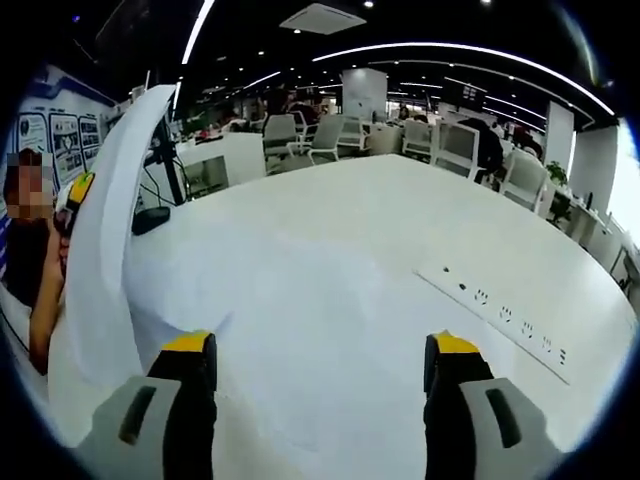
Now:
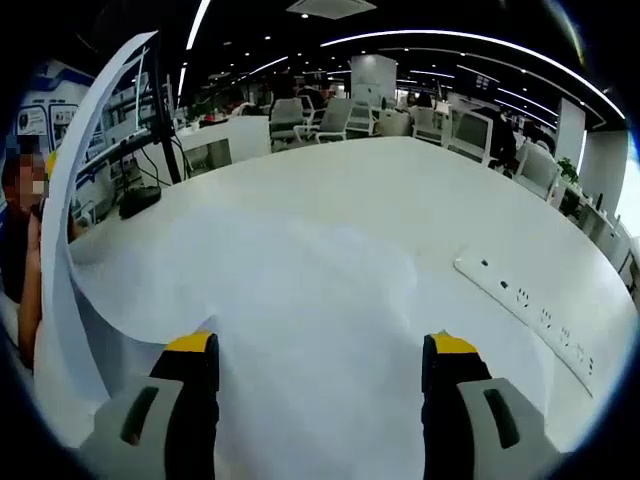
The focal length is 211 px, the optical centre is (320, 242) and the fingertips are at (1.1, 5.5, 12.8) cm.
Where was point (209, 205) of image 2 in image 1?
[213, 224]
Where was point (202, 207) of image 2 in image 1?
[207, 226]
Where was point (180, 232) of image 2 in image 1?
[191, 249]
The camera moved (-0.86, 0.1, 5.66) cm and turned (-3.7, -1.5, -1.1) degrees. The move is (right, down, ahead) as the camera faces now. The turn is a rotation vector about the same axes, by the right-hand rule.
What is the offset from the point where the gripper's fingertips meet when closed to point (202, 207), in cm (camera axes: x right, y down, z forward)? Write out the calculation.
In image 1: (207, 226)
Lens distortion: too large to triangulate
Depth ~ 27.8 cm
Right of the camera ~ -17.7 cm
Down from the camera ~ -5.3 cm
Offset = (right, down, depth) - fingertips = (-17.7, -5.3, 27.8) - (1.1, 5.5, 12.8) = (-18.8, -10.8, 15.0) cm
Between the fingers? no
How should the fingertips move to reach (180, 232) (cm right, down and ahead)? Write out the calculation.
In image 1: (191, 249)
Lens distortion: too large to triangulate
Depth ~ 22.8 cm
Right of the camera ~ -18.0 cm
Down from the camera ~ -1.3 cm
Offset = (right, down, depth) - fingertips = (-18.0, -1.3, 22.8) - (1.1, 5.5, 12.8) = (-19.1, -6.8, 10.0) cm
Between the fingers? no
